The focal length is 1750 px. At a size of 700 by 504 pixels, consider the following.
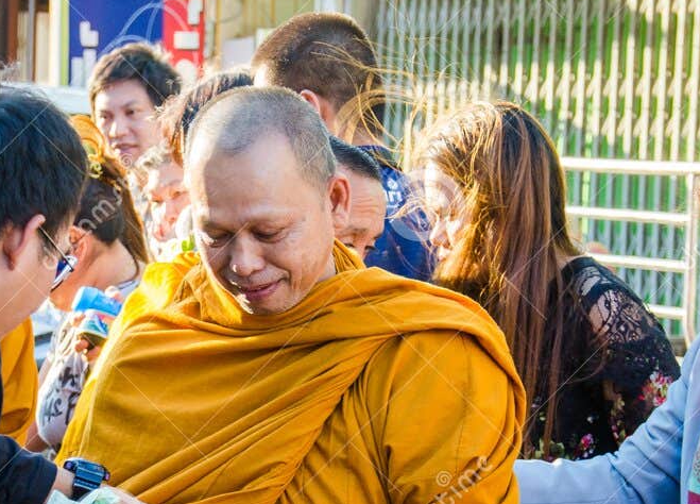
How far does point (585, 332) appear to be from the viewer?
380 cm

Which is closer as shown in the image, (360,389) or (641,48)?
(360,389)

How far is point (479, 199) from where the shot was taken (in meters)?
3.91

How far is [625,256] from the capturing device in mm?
9806

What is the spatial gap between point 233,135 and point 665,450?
1.30 m

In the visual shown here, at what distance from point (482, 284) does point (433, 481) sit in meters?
1.12

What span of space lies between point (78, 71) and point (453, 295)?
10.1 m

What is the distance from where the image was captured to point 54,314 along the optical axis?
592 cm

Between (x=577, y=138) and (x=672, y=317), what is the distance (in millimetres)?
1791

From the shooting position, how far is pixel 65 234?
8.41 ft

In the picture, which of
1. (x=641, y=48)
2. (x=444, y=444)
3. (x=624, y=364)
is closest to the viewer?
(x=444, y=444)

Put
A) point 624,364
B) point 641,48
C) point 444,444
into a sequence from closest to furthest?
point 444,444 → point 624,364 → point 641,48

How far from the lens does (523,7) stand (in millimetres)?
11353

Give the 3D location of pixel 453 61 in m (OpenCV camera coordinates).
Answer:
(0.68, -1.26, 11.81)

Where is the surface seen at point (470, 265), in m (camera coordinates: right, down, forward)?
(0.27, 0.03, 3.91)

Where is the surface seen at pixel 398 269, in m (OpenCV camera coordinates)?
(0.13, 0.05, 4.57)

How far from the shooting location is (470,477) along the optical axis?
2842 millimetres

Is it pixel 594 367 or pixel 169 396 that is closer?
pixel 169 396

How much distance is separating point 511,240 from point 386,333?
41.6 inches

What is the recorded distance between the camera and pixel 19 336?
337cm

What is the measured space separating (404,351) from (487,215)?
107cm

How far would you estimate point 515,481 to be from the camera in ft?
9.84

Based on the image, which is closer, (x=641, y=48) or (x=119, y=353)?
(x=119, y=353)
